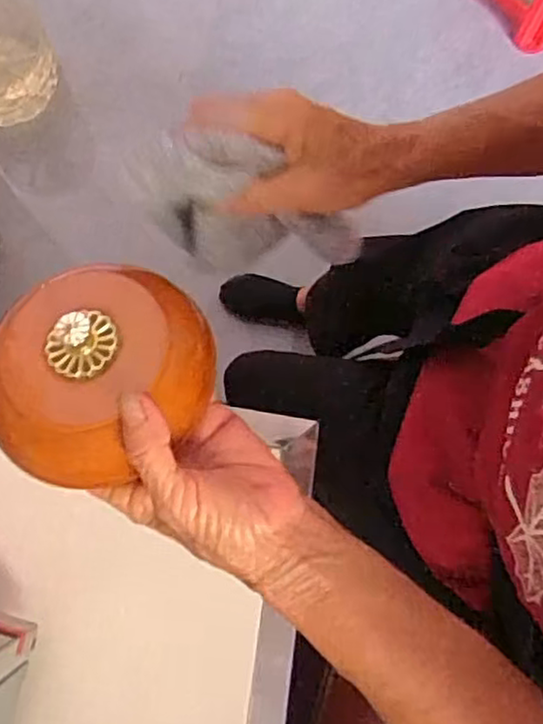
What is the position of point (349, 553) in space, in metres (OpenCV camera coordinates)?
(0.037, 0.092, 0.355)

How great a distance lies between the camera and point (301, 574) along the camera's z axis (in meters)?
0.345

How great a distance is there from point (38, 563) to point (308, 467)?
252 mm

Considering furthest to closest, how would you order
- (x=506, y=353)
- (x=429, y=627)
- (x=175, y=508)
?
(x=506, y=353) → (x=429, y=627) → (x=175, y=508)

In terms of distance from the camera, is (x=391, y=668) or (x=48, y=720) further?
(x=48, y=720)

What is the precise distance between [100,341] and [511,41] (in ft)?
4.385

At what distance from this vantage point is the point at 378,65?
54.16 inches

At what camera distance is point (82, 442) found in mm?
334

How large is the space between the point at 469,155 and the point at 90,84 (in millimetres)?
1121

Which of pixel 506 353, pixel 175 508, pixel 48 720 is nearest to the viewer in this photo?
pixel 175 508

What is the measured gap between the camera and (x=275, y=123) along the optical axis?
33.5 centimetres

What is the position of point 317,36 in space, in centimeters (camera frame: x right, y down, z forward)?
(9.9, -69.1, 136.5)

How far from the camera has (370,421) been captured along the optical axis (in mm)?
634

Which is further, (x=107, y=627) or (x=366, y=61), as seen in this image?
(x=366, y=61)

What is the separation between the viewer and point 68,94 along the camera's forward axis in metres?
1.275

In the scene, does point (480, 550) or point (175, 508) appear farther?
point (480, 550)

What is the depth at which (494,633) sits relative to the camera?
20.11 inches

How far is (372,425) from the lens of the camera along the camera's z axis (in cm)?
63.2

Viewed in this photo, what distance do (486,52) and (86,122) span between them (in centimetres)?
84.6

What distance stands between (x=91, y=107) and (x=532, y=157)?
44.29 inches

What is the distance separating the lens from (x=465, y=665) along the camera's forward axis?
1.152 ft

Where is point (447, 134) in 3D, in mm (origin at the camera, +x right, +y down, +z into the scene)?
(96, -125, 365)

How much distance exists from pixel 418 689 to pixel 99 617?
1.159 ft
